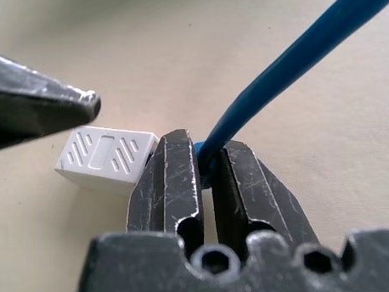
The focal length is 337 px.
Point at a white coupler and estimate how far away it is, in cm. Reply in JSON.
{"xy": [107, 157], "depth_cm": 12.4}
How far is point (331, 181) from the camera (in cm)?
10.6
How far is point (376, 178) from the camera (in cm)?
10.2
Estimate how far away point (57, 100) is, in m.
0.07
